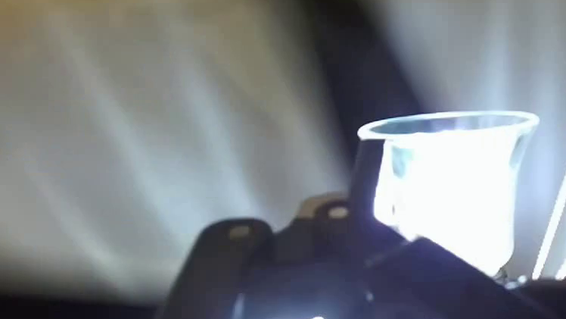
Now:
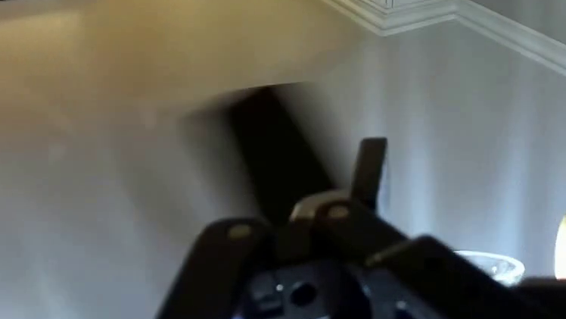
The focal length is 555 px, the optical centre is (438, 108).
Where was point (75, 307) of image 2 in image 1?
[79, 207]
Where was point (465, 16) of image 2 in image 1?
out of view
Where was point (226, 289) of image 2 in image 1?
on the gripper
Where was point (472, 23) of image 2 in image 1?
out of view
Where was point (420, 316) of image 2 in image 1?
on the gripper
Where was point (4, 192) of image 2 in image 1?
out of view
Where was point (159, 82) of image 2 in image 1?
out of view
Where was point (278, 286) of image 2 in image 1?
on the gripper
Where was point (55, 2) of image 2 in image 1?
out of view
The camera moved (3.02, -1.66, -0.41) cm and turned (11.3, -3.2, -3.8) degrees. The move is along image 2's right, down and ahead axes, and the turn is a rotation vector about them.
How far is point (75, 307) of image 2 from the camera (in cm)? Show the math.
In image 1: (79, 207)
Lens distortion: small
With the camera's turn undone = (79, 207) rotated by (-11.3, 3.2, 3.8) degrees = (95, 296)
Disparity in x = 95 - 75 = 20 px
Pixels from centre = 95 - 438 = -343 px
Depth = (focal length * move right - pixels from centre * move ahead) / disparity = (555 * 3.02 - (-343) * (-0.41)) / 20 = (1676.1 - 140.63) / 20 = 1535.47 / 20 = 76.8 cm
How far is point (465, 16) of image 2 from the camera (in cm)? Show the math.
In image 1: out of view, so can't triangulate
Depth: about 178.9 cm
